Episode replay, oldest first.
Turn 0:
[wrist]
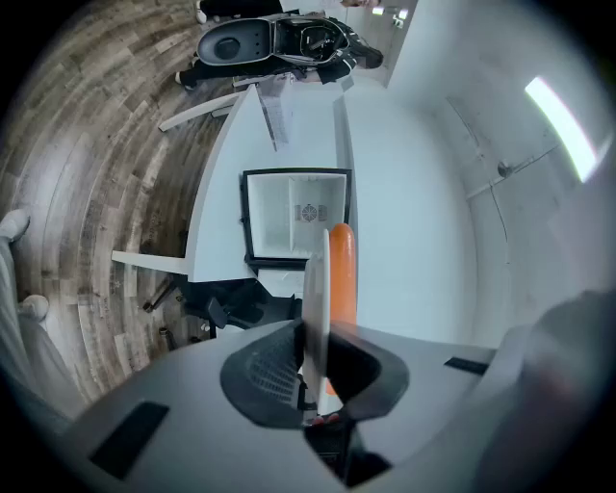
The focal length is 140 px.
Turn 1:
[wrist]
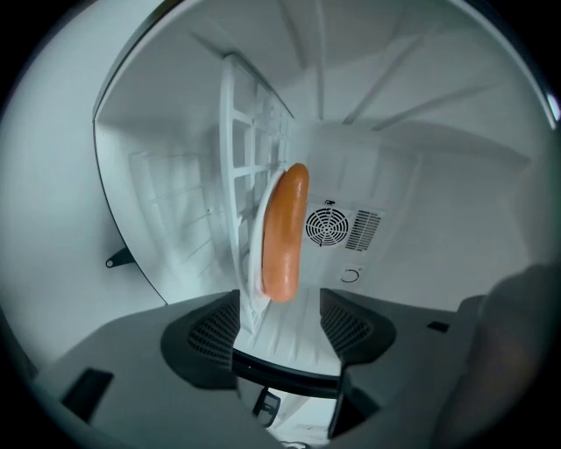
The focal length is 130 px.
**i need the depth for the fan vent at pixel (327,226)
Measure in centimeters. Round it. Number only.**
25

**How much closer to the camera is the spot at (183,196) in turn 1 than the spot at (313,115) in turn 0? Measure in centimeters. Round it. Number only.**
127

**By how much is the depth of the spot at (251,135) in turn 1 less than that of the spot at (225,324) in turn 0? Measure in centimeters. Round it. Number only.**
57

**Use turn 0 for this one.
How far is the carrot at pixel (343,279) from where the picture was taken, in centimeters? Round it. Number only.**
11

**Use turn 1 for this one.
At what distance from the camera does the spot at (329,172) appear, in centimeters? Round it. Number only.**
21

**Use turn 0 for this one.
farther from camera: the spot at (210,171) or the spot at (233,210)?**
spot at (233,210)

